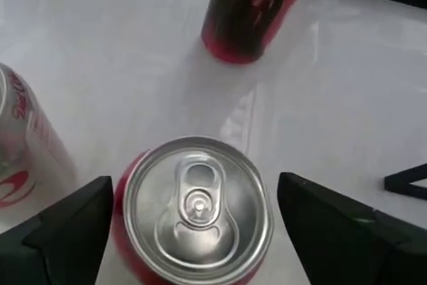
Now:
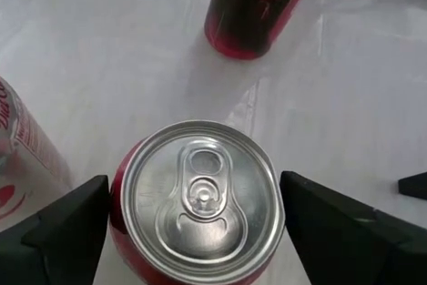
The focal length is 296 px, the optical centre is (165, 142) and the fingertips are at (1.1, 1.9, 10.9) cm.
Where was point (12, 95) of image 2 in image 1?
[28, 90]
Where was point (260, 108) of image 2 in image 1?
[256, 110]
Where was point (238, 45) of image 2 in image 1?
[233, 51]
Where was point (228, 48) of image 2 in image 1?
[224, 53]
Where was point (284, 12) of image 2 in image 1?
[276, 20]
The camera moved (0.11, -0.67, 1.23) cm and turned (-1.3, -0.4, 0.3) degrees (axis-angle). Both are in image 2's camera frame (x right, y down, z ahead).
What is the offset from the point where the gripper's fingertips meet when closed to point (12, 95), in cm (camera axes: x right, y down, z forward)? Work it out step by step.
Match in image 1: (28, 90)
Lens distortion: small
Without the rotation = (28, 90) rotated by (1.3, 0.4, -0.3) degrees = (30, 84)
Shift in x = 30 − 12 = 18 px
Pixels from centre = 30 − 165 = -135 px
Depth = (focal length × move right − pixels from centre × move ahead) / shift = (296 × 0.11 − (-135) × 1.23) / 18 = (32.56 − (-166.05)) / 18 = 198.61 / 18 = 11.0 cm
Right of the camera = (x − centre x) × depth / focal length = (12 − 165) × 11.0 / 296 = -5.7 cm
Down from the camera = (y − centre y) × depth / focal length = (95 − 142) × 11.0 / 296 = -1.7 cm
From the fingertips = (right, down, depth) − fingertips = (-5.7, -1.7, 11.0) − (1.1, 1.9, 10.9) = (-6.8, -3.6, 0.1) cm
Is that point where the fingertips would close? no
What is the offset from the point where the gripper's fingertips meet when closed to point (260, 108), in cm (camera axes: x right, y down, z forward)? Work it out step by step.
Match in image 1: (256, 110)
Lens distortion: small
Without the rotation = (256, 110) rotated by (1.3, 0.4, -0.3) degrees = (258, 103)
Shift in y = 103 − 108 = -5 px, too small to triangulate
Depth ≈ 25.0 cm
Right of the camera = (x − centre x) × depth / focal length = (260 − 165) × 25.0 / 296 = 8.0 cm
Down from the camera = (y − centre y) × depth / focal length = (108 − 142) × 25.0 / 296 = -2.9 cm
From the fingertips = (right, down, depth) − fingertips = (8.0, -2.9, 25.0) − (1.1, 1.9, 10.9) = (6.9, -4.8, 14.1) cm
Is that point where the fingertips would close? no
